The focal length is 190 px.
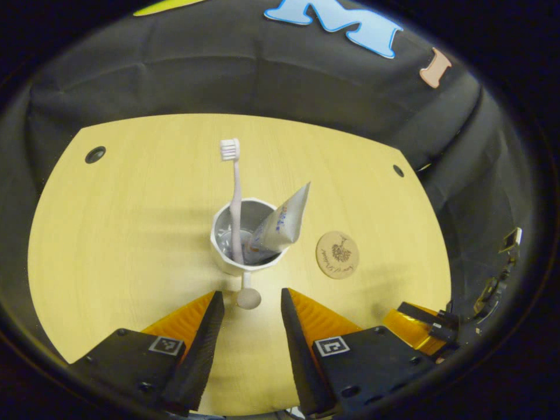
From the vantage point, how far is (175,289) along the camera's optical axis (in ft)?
0.607

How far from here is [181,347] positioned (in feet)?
0.175

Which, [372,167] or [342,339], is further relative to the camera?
[372,167]

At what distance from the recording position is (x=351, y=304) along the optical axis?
25.6cm

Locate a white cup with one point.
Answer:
(233,263)

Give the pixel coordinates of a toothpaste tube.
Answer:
[282,220]

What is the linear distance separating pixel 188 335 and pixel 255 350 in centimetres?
17.0

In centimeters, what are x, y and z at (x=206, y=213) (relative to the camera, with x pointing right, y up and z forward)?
(-10.4, -0.5, 25.2)

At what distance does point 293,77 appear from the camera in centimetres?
35.8

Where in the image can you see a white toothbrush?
(235, 214)

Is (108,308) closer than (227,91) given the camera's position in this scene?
Yes

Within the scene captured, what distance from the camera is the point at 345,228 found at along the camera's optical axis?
0.321m

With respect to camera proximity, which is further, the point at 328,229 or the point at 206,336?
the point at 328,229

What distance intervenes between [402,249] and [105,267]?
54.3 centimetres

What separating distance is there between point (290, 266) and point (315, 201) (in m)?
0.139

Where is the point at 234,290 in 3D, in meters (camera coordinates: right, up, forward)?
(-0.055, -0.117, 0.213)

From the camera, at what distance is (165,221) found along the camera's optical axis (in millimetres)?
224

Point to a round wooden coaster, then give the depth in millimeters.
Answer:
(338, 255), 290 millimeters

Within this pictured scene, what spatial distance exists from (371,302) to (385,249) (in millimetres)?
123

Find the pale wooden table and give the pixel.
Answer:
(109, 233)

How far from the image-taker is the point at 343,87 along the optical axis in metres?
0.387

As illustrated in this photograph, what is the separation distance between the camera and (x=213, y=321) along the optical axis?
0.308 feet
